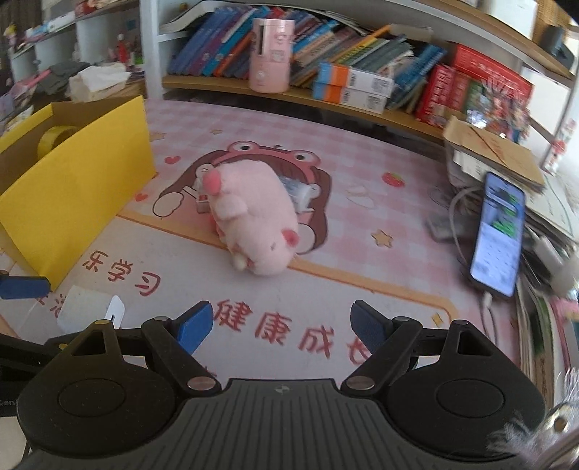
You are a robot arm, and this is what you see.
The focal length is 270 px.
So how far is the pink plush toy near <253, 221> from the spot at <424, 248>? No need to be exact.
My estimate is 0.21 metres.
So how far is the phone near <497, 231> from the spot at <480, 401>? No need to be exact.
My estimate is 0.31 metres.
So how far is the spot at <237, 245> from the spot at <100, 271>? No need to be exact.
My estimate is 0.15 metres.
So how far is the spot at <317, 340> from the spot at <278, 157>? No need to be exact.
My estimate is 0.28 metres.
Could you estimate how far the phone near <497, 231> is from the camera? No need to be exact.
I'd say 0.25 metres.
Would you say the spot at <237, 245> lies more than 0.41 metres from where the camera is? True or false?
False
